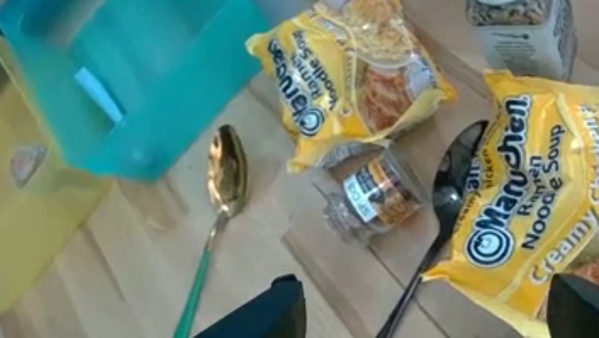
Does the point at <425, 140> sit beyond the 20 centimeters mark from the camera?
yes
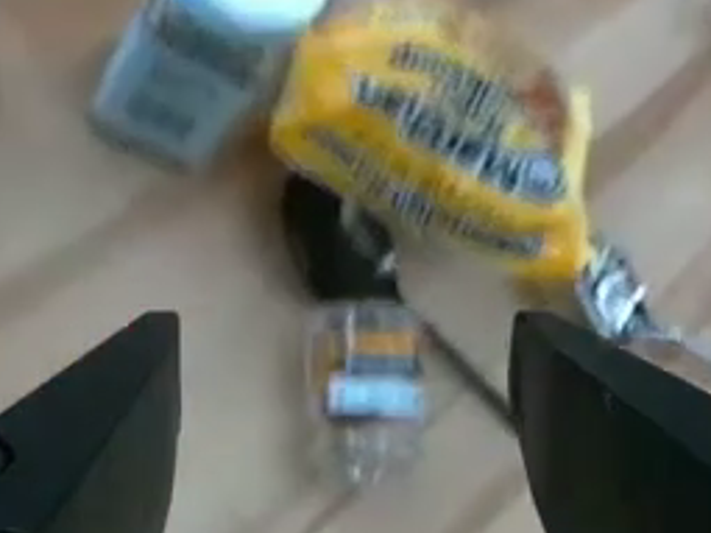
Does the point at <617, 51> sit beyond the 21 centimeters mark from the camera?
yes
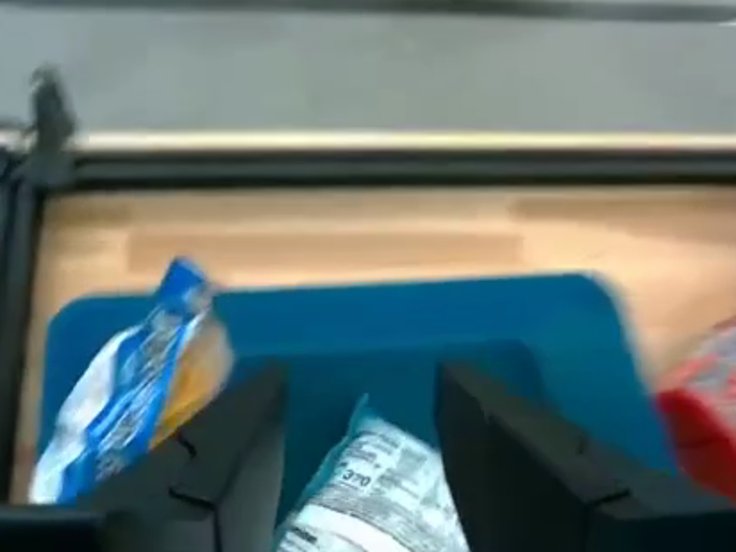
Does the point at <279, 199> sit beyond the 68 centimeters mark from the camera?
no
